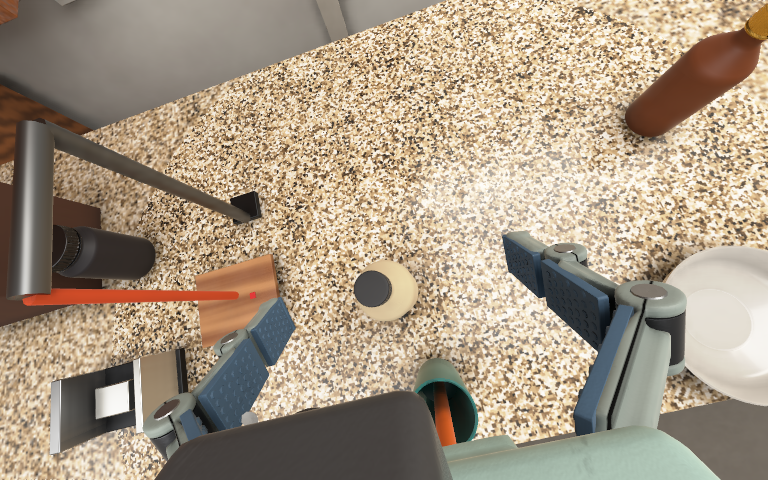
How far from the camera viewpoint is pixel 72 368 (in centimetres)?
49.4

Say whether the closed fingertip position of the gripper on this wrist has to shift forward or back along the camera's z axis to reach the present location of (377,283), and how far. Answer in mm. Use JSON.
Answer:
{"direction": "forward", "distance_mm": 69}

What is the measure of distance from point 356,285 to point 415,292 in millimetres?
98

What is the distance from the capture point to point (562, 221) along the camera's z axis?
41.5cm

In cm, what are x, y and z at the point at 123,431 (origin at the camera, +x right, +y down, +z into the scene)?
(-43.3, 31.8, 45.7)

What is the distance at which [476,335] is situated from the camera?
0.403m

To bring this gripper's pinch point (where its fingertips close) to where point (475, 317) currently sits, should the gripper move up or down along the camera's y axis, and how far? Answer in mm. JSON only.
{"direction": "down", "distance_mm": 88}

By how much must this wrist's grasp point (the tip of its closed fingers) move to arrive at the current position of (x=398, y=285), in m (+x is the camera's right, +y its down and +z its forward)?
(0.010, 0.021, 0.120)

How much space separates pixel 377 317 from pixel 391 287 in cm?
6.6

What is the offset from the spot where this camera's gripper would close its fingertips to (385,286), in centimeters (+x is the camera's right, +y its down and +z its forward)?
(-0.4, 1.3, 6.7)

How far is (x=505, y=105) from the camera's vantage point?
46.5cm

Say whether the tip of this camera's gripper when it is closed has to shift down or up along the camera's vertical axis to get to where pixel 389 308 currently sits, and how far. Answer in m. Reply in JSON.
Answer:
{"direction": "down", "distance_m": 0.045}

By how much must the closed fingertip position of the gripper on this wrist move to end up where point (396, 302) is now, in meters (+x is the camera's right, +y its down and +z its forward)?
(0.008, 0.039, 0.120)

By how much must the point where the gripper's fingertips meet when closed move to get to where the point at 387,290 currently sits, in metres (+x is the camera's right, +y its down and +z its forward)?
(-0.002, 0.016, 0.066)

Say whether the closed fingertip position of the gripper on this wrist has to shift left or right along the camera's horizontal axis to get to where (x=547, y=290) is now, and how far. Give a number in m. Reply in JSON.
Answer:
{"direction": "right", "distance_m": 0.068}

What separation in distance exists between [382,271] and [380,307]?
3.8 centimetres

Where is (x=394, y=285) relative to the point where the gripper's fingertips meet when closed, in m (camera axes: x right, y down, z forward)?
(0.006, 0.020, 0.116)

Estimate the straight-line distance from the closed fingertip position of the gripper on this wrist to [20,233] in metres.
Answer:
0.267

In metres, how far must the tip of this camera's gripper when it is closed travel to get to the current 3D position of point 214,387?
0.100

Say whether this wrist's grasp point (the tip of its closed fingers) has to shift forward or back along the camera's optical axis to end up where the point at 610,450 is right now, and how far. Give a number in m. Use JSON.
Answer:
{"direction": "back", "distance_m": 0.133}
